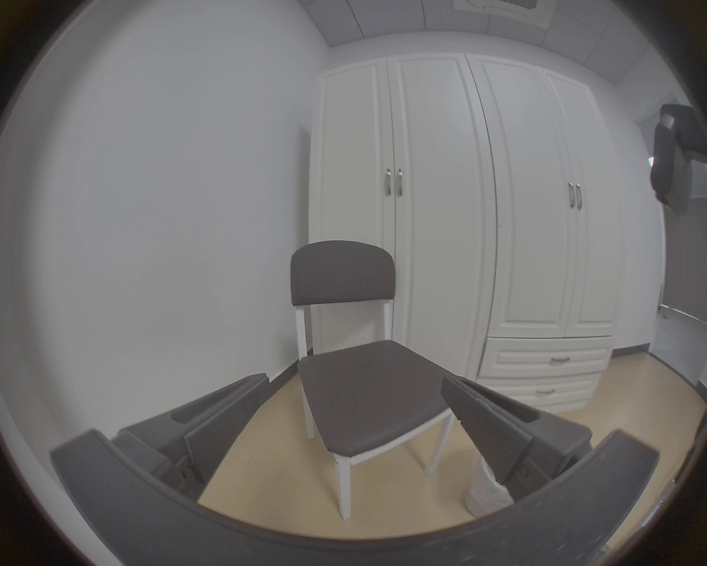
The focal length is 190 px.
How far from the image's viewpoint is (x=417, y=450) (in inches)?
23.59

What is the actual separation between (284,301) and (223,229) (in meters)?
0.517

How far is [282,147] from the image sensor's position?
88.8cm

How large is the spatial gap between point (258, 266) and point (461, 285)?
0.889 meters

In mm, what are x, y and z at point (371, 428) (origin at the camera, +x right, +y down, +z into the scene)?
(35, 273, 308)

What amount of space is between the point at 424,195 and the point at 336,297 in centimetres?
51.3

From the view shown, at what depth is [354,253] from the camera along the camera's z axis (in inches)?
25.47

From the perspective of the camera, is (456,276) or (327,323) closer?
(456,276)

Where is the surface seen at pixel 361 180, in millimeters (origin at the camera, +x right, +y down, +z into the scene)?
(35, -436, 743)

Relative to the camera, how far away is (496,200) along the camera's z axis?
58.3 centimetres

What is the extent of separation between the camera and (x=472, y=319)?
68.0cm

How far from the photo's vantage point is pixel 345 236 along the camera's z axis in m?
0.804

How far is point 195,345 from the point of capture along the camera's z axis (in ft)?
1.790

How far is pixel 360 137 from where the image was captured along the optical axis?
2.332 ft

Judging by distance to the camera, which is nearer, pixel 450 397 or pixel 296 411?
pixel 450 397

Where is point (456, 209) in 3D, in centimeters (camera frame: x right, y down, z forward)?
(39.2, -28.2, 64.3)

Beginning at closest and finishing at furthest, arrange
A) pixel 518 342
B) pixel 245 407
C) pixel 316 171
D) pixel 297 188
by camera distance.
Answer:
pixel 245 407 → pixel 518 342 → pixel 316 171 → pixel 297 188

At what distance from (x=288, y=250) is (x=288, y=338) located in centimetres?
51.8

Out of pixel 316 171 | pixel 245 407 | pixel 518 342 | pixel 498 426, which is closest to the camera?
pixel 498 426

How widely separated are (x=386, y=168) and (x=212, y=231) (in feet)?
2.378

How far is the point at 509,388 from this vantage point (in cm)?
64.8

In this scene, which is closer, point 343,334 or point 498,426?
point 498,426

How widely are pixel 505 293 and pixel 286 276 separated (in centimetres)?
105.4
